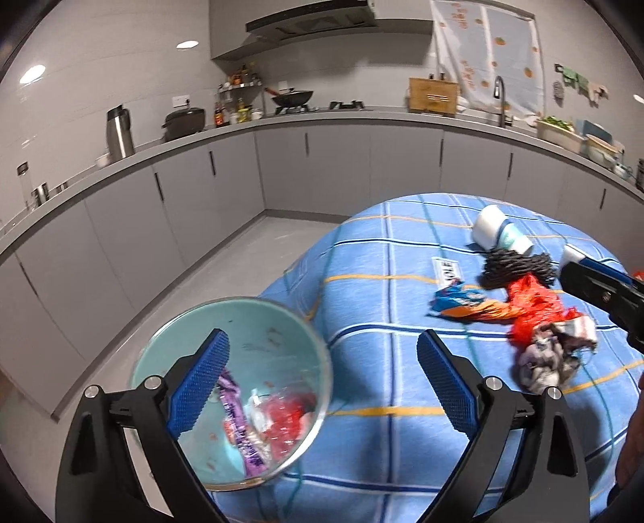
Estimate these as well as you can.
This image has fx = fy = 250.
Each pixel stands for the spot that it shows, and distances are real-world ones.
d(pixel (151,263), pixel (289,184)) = 106.0 centimetres.
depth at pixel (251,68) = 164.1 centimetres.
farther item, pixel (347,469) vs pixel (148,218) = Pixel (148,218).
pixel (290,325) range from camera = 27.2 centimetres.
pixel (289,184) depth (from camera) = 168.7 centimetres.
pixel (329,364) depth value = 21.0 centimetres.
